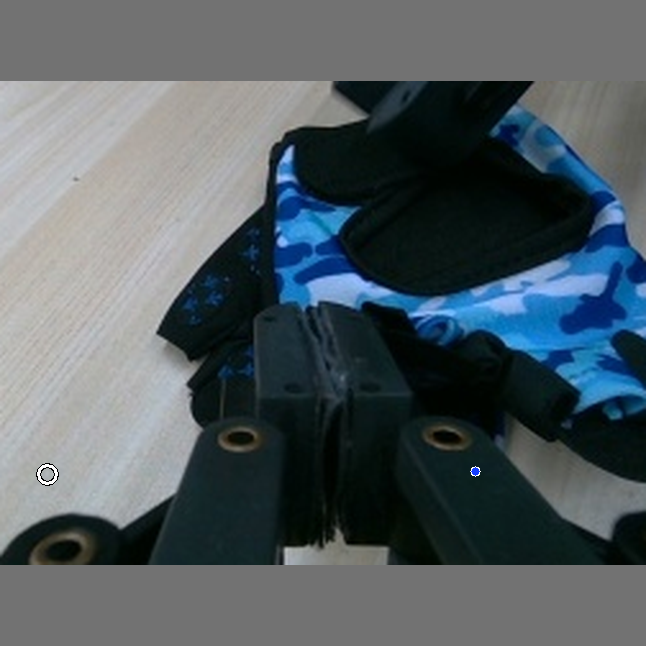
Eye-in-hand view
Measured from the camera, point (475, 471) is 6.5 centimetres away.
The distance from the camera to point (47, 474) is 13.1 centimetres.
